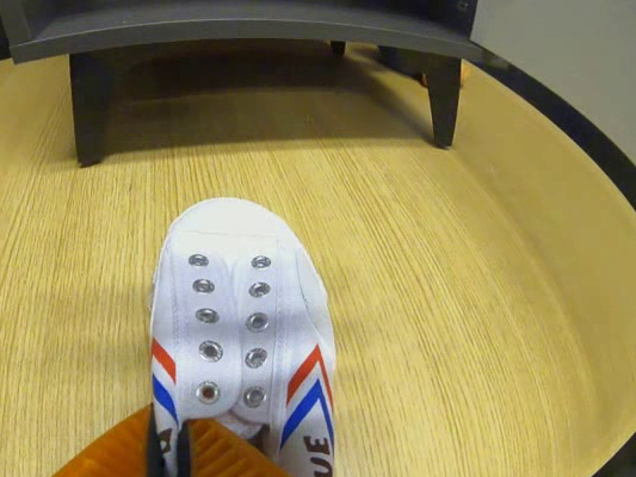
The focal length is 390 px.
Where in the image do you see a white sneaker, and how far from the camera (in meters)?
[244,310], 0.152 meters

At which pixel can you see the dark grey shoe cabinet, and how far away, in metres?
(234, 11), 0.219 metres

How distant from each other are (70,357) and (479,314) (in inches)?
9.55

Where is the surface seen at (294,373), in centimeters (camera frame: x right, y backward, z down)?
(-0.6, -14.4, 5.9)

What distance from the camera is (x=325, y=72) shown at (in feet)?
1.495

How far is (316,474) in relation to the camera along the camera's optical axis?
0.392 feet

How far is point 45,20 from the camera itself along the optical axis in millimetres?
178

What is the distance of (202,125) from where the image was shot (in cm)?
32.1

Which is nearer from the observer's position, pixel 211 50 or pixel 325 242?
pixel 325 242

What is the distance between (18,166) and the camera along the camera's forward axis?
0.815 ft

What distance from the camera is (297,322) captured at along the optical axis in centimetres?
15.6

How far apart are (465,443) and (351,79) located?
1.453 feet

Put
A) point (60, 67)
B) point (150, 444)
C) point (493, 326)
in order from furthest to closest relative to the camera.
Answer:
point (60, 67), point (493, 326), point (150, 444)

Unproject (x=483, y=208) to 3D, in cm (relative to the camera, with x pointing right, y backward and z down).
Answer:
(14.7, -31.7, -3.0)

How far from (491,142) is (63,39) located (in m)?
0.425

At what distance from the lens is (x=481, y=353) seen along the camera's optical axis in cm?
21.6

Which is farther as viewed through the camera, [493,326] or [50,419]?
[493,326]

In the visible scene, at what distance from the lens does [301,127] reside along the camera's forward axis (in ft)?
1.130

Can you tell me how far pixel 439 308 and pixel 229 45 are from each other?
1.527 feet
